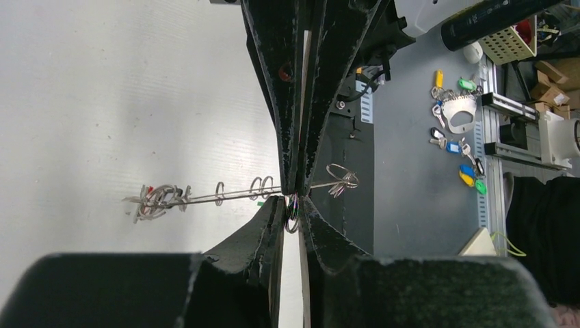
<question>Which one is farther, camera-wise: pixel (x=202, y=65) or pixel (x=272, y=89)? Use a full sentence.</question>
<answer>Comparing pixel (x=202, y=65) with pixel (x=272, y=89), the object at greater depth is pixel (x=202, y=65).</answer>
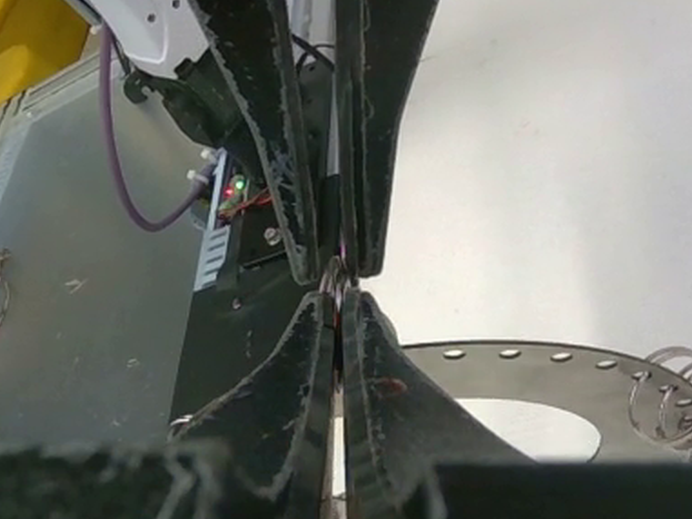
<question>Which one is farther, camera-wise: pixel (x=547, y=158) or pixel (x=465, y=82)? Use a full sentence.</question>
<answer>Comparing pixel (x=547, y=158) with pixel (x=465, y=82), the object at greater depth is pixel (x=465, y=82).</answer>
